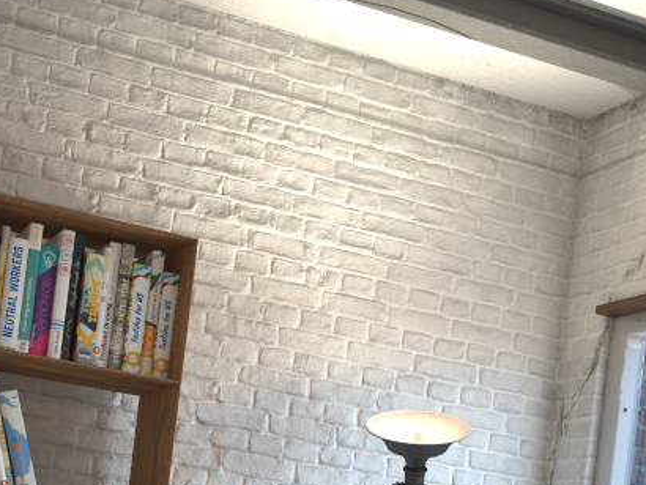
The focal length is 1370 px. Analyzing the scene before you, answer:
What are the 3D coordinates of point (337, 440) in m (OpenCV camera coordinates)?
(0.06, 0.66, 4.68)

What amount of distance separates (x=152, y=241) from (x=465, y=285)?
1.32 m

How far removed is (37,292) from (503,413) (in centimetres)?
185

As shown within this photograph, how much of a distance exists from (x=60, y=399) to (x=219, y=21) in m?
1.36

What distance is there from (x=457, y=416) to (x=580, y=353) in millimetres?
499

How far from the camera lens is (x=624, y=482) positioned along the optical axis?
15.7ft

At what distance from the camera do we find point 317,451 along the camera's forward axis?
4.64m

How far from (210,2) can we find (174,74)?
0.26 meters

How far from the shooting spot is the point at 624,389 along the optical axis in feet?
15.9

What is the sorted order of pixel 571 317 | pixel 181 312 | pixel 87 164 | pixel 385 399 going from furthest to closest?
pixel 571 317 → pixel 385 399 → pixel 87 164 → pixel 181 312

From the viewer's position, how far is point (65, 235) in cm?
403

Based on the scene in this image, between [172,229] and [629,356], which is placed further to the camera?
[629,356]

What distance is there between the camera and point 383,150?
16.3ft

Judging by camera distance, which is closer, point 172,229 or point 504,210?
point 172,229

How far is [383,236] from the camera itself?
16.1 ft

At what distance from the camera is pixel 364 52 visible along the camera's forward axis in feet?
16.4

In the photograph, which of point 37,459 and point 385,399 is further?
point 385,399

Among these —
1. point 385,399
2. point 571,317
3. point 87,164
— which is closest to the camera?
point 87,164

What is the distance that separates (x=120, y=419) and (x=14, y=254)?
696 millimetres

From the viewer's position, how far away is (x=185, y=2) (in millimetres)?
4731

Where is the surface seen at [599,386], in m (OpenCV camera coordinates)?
(0.96, 0.50, 4.91)

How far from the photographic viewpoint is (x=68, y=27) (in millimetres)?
4532

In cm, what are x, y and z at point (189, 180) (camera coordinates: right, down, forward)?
(-43, -20, 462)
